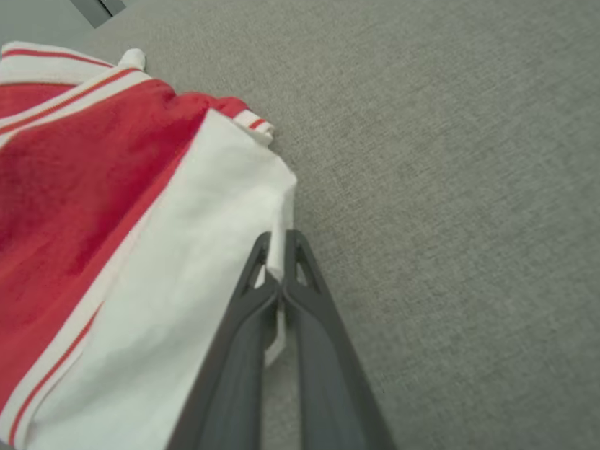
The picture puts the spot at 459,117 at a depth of 13.7 cm.
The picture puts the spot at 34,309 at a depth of 14.0 cm.
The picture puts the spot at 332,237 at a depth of 13.0 cm.
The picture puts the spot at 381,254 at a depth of 12.3 cm.
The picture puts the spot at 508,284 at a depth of 11.1 cm.
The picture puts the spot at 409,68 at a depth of 15.4 cm.
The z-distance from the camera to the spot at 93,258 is 14.3 cm.
